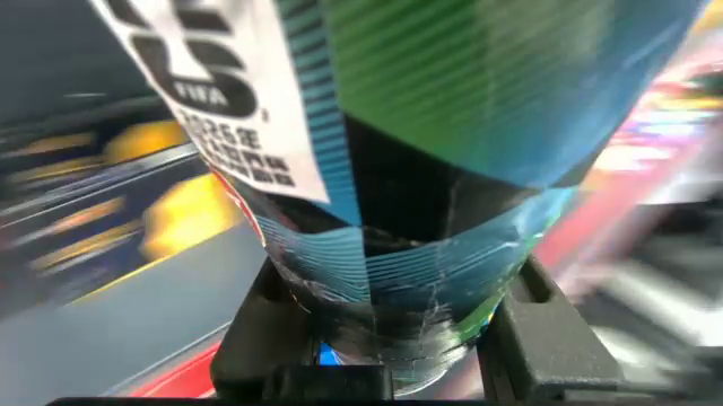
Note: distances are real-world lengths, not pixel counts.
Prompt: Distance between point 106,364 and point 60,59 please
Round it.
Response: 29 centimetres

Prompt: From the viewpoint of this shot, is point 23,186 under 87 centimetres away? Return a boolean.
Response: true

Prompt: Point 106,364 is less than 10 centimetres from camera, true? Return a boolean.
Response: false

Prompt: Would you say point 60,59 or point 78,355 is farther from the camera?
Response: point 60,59

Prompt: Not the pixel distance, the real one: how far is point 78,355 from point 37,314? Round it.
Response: 6 centimetres

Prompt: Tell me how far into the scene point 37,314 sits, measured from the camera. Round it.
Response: 31 centimetres

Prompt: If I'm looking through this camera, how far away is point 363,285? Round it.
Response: 6 centimetres

